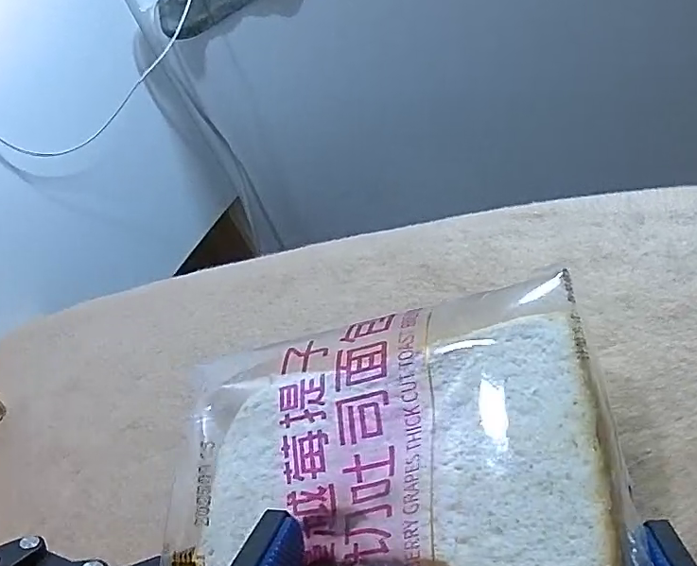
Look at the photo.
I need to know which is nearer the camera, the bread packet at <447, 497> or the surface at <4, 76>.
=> The closer one is the bread packet at <447, 497>.
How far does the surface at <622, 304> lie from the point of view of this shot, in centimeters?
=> 17.3 cm from the camera.
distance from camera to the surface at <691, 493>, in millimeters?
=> It's roughly 114 mm from the lens.
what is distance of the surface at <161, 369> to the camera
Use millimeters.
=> The surface at <161, 369> sits about 280 mm away.
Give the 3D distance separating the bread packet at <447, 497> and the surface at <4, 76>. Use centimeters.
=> Best guess: 66.9 cm.
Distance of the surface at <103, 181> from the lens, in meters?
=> I'd estimate 0.667 m.
